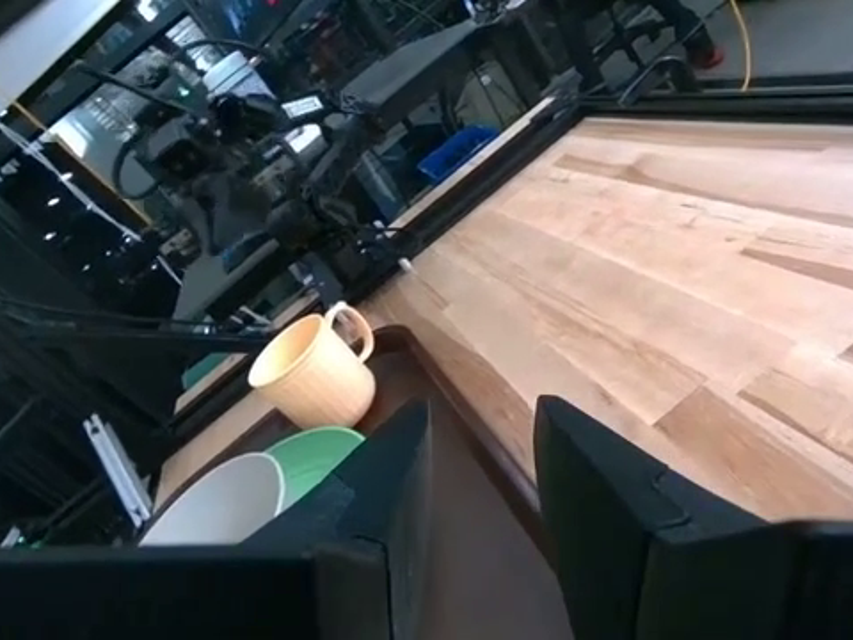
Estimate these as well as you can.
### With pixel rows counted downward from the top edge, which has the smaller row number, the cup or the mug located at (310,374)?
the mug

### With the picture turned half a revolution, where would the mug lie relative to the gripper, left or right?
right

